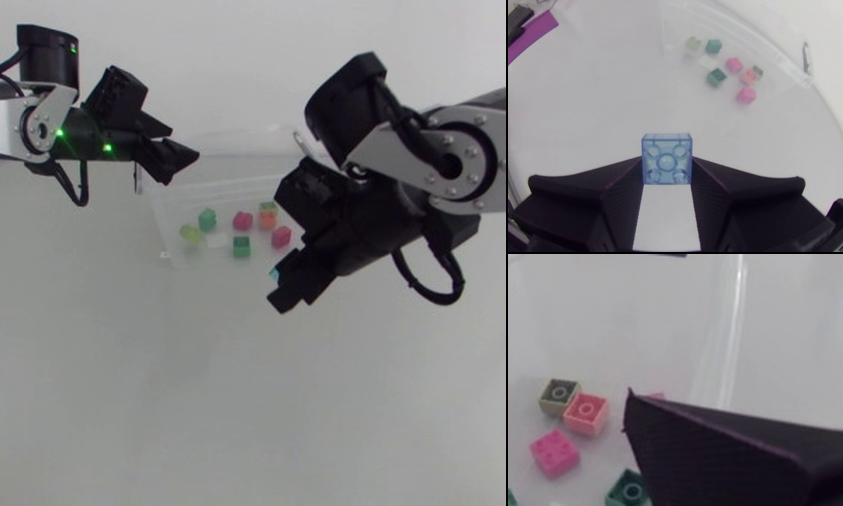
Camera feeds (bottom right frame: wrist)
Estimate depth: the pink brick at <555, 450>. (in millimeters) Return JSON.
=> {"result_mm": 320}
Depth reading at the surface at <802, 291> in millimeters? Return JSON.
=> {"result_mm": 531}
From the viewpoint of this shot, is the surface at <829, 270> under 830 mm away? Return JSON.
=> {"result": true}
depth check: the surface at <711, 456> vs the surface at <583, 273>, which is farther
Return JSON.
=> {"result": "surface at <583, 273>"}
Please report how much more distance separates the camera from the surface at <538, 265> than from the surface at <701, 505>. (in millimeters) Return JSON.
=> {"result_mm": 218}
